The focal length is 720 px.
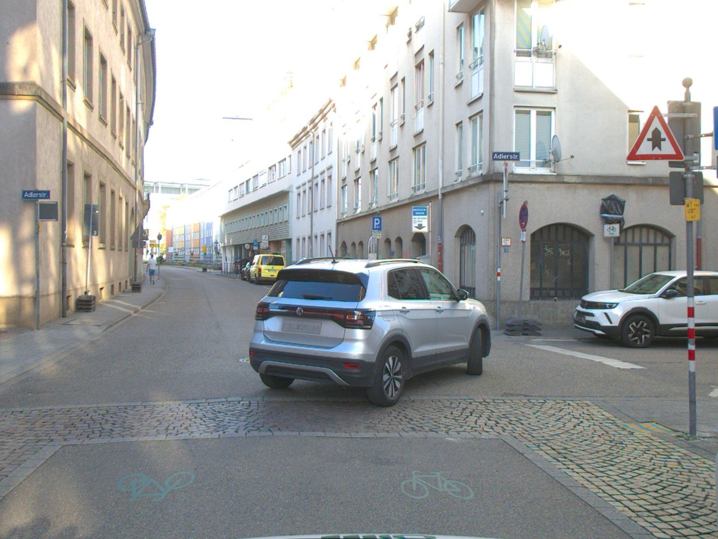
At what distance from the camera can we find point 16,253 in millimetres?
16163

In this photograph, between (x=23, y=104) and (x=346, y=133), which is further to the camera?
(x=346, y=133)

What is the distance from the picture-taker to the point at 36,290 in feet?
53.3

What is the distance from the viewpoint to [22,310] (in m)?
16.2

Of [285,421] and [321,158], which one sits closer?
[285,421]

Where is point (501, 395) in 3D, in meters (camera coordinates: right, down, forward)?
(1.72, 1.45, 8.78)

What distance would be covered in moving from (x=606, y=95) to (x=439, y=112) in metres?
5.31

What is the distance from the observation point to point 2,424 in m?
7.29

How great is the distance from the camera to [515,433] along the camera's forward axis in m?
7.16

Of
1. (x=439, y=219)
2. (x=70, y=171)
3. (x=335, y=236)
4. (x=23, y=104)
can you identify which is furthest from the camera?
(x=335, y=236)

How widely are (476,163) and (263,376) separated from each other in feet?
40.8

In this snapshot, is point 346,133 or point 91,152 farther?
point 346,133

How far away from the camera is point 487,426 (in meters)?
7.34

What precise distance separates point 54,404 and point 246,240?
6401 centimetres

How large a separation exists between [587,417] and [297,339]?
326 cm

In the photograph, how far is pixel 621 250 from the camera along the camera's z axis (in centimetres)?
1882

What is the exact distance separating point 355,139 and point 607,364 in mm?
24600

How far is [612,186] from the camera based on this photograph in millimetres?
18494

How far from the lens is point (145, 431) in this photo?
6.82m

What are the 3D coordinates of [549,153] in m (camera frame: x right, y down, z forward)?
(4.75, -2.74, 18.12)

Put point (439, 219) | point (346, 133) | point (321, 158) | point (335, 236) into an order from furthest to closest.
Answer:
1. point (321, 158)
2. point (335, 236)
3. point (346, 133)
4. point (439, 219)

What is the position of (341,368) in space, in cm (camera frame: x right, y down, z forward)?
(-18, 100, 767)

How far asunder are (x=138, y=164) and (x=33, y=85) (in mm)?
22625
